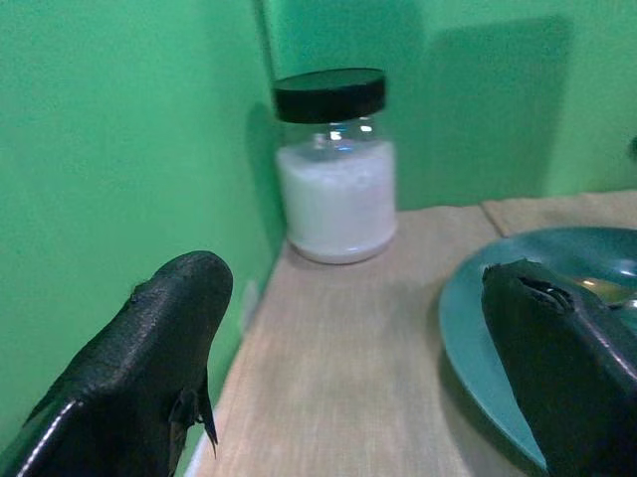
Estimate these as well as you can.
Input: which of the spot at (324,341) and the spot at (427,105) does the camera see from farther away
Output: The spot at (427,105).
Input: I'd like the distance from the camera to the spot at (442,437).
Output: 214 millimeters.
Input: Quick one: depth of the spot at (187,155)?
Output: 233 millimeters.
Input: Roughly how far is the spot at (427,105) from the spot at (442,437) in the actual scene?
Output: 296 millimeters.
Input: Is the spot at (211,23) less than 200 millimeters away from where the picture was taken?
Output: No.
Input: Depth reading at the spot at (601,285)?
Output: 280 millimeters.
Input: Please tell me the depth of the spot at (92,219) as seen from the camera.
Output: 162 millimeters.
